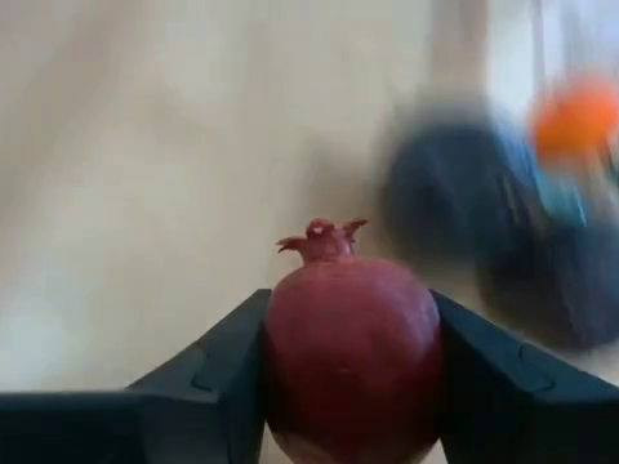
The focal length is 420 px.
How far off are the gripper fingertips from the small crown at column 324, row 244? 0.9 inches
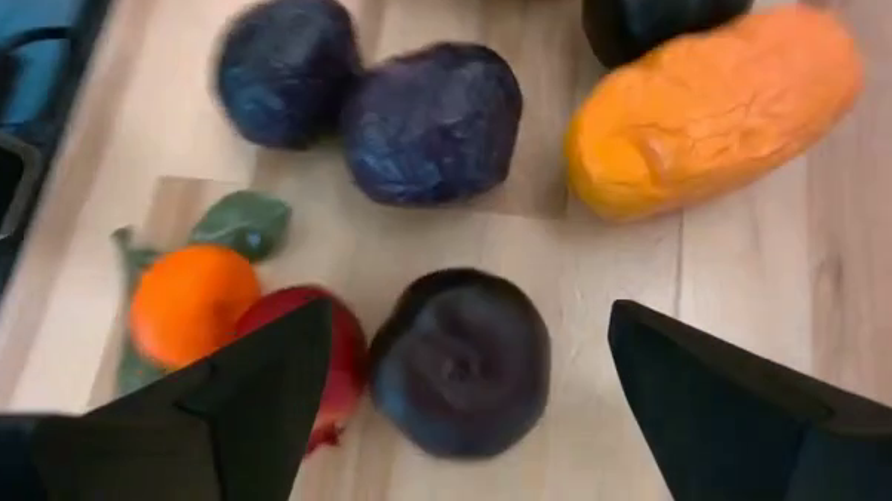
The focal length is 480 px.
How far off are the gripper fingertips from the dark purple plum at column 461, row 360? 0.9 inches
